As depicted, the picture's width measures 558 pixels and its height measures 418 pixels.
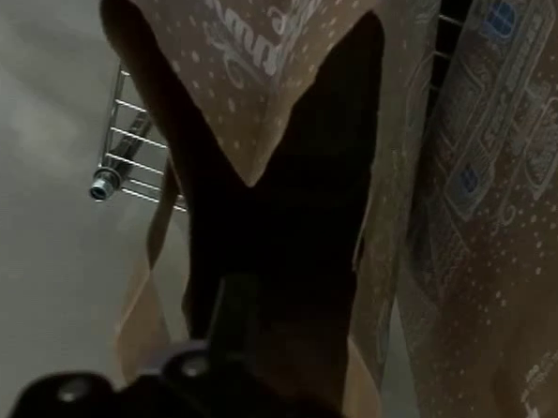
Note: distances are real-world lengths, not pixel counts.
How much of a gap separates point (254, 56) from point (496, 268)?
0.746ft

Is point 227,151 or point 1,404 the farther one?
point 1,404

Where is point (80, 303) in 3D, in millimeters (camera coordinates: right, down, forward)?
(-210, 101, 743)

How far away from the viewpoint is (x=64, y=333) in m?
0.705

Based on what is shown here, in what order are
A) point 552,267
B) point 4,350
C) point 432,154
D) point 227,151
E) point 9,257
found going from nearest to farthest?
point 227,151 < point 552,267 < point 432,154 < point 4,350 < point 9,257

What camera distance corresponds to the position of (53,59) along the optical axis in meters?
1.056

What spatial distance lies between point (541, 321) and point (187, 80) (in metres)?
0.247

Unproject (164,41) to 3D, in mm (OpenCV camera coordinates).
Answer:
(-41, -61, 257)

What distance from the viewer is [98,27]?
1193 millimetres

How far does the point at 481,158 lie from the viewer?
492 mm

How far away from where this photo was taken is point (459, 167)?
1.716ft

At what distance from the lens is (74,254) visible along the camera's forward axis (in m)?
0.792

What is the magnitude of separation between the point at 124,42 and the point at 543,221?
0.269 metres

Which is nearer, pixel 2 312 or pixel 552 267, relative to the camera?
pixel 552 267

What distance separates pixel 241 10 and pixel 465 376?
0.281m

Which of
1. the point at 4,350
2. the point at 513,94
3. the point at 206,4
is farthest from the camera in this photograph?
the point at 4,350

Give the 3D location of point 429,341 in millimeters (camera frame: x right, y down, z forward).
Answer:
(117, 103, 521)

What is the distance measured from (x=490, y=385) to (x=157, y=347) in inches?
10.28

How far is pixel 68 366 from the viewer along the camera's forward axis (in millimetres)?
680

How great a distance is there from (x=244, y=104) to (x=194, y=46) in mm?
30

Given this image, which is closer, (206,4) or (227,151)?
(227,151)

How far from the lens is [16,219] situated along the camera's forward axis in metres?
0.788

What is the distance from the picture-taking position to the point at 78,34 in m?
1.147
